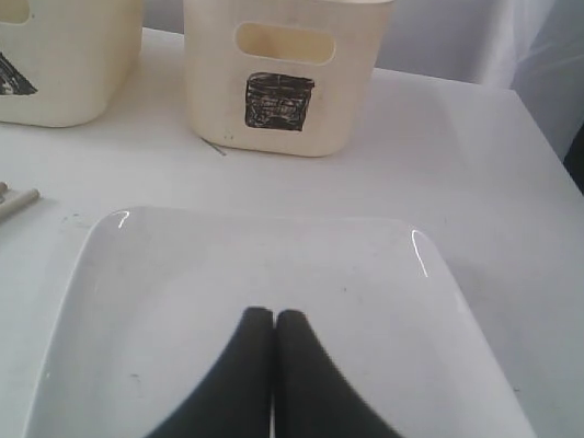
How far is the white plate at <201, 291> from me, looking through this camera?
0.358 m

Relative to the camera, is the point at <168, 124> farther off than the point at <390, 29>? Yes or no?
no

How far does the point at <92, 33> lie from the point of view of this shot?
0.450 m

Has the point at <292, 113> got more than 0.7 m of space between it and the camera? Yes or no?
no

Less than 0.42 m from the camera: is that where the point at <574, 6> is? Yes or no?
no

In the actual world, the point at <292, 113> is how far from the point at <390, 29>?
0.344 m

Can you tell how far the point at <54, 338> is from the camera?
0.307 m

